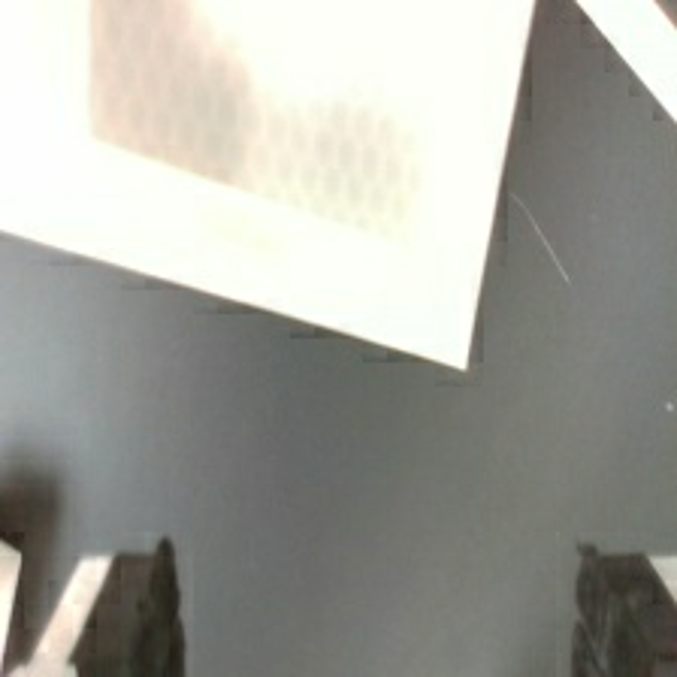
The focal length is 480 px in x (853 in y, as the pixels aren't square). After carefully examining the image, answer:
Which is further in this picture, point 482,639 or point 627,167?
point 482,639

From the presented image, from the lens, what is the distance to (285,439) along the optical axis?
15.5 centimetres

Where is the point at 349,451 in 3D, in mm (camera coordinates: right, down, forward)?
(2, 22, 157)

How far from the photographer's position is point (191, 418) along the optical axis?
15.1cm

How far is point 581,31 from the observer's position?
13.6cm

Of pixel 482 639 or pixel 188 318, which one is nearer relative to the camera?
pixel 188 318

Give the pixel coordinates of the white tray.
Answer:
(273, 152)

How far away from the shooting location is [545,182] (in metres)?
0.144

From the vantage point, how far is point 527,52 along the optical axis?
0.446 ft

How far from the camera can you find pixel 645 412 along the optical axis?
0.527 ft

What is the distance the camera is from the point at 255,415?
15.3cm

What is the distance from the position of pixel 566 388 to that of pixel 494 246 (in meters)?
0.038

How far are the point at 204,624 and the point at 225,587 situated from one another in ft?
0.036

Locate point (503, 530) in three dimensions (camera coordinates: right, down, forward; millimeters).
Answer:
(56, 39, 166)

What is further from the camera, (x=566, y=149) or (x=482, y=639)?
(x=482, y=639)

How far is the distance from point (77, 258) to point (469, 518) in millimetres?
133

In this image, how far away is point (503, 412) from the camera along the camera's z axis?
6.21 inches

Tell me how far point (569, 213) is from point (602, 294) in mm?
20
